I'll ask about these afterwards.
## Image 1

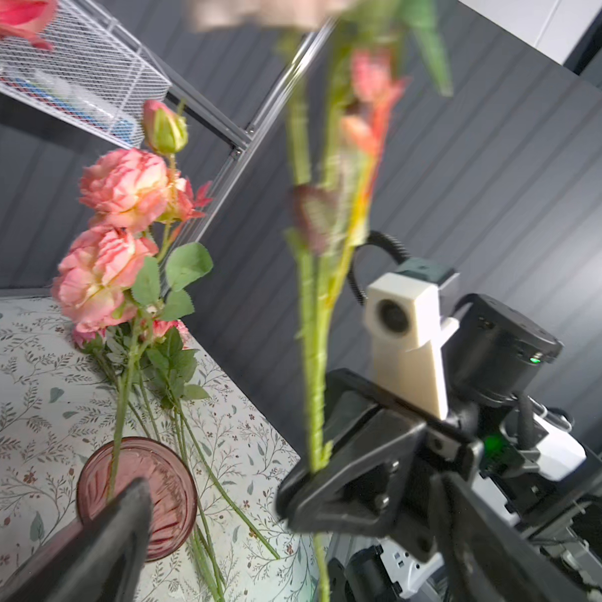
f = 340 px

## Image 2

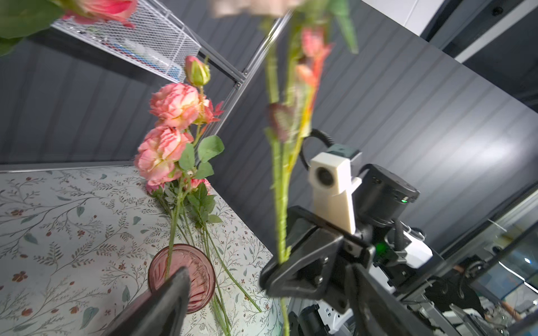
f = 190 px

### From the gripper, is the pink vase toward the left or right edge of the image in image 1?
Left.

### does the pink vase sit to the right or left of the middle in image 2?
Left.

